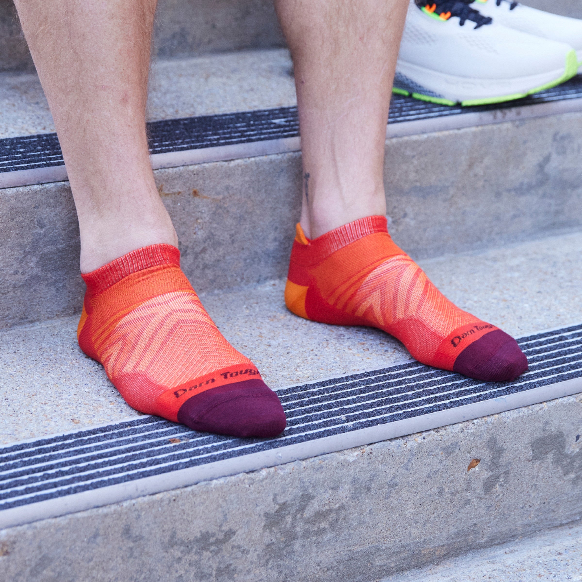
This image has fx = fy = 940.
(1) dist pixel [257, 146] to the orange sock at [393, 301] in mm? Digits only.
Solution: 235
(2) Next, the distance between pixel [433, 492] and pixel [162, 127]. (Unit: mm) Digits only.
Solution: 494
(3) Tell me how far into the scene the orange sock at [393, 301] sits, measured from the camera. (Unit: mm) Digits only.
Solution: 874
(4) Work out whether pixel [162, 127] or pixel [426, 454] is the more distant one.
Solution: pixel [162, 127]
